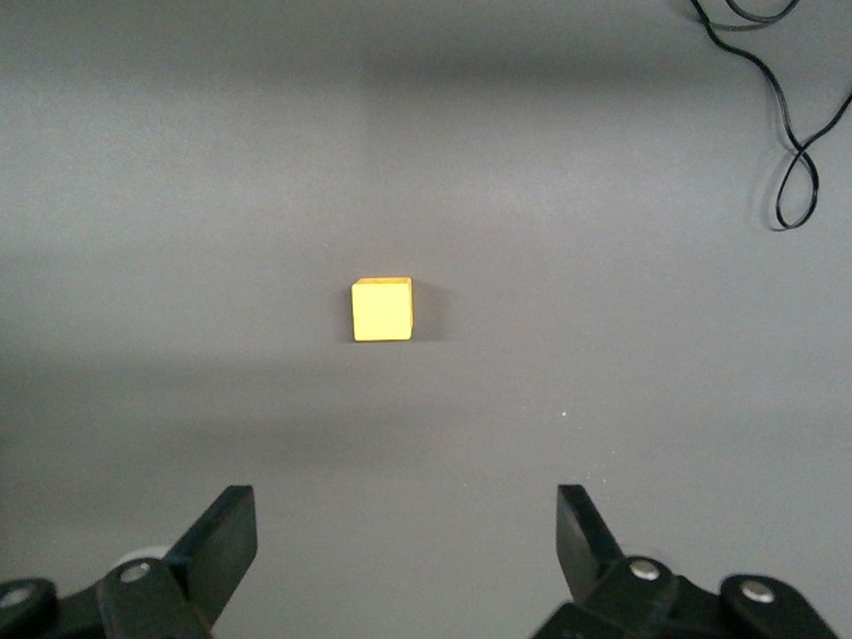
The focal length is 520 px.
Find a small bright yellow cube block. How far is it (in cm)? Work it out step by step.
Location: (382, 312)
Endpoints: (381, 279), (384, 340)
Span in pixels = √((384 − 381)² + (340 − 279)²) = 61 px
True span ≈ 5.4 cm
Depth = focal length × true span / span in pixels = 520 × 5.4 / 61 = 46.0 cm
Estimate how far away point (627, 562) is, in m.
0.108
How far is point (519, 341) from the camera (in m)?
0.510
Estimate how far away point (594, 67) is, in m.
0.465
